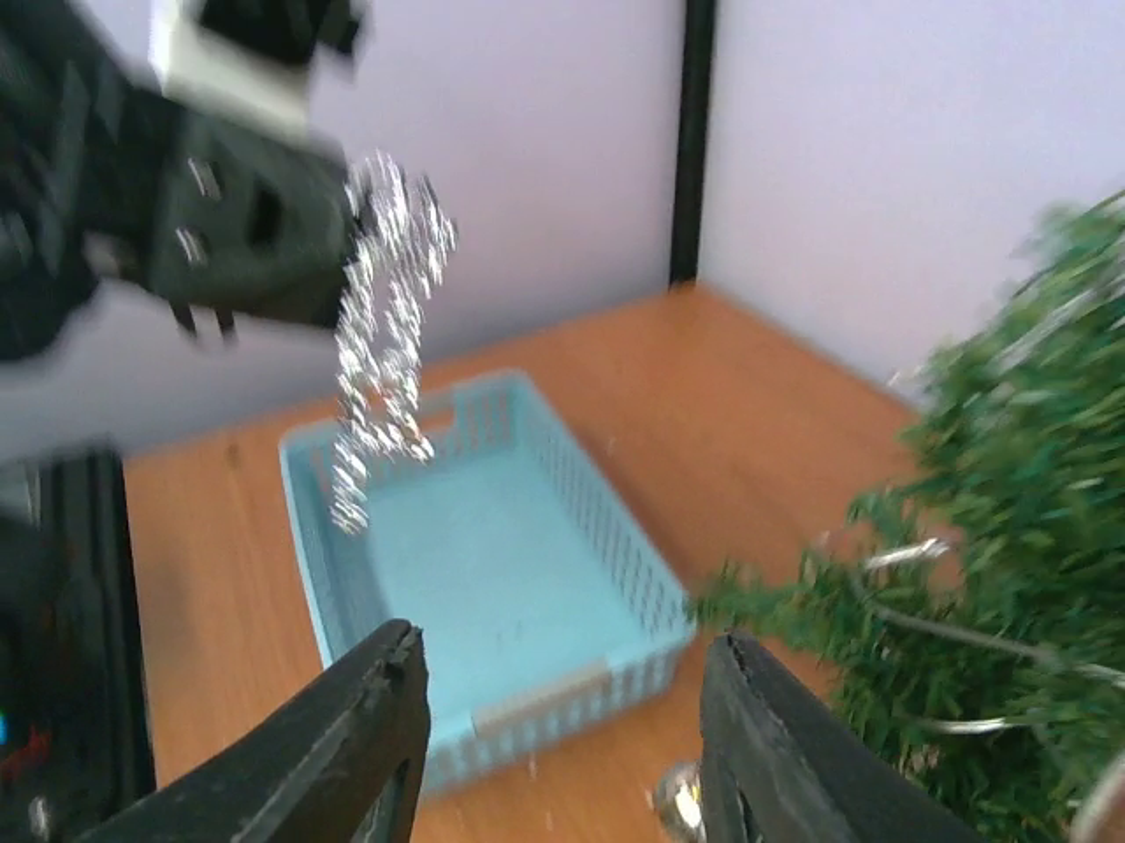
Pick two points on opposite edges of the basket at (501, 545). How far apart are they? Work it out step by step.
Real span: about 21.2 cm
Opposite edges: (316, 635), (617, 499)
Apparent span = sqrt((617 - 316)^2 + (635 - 499)^2) = 330 px
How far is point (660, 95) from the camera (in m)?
0.815
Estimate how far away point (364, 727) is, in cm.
7.4
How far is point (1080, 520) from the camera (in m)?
0.171
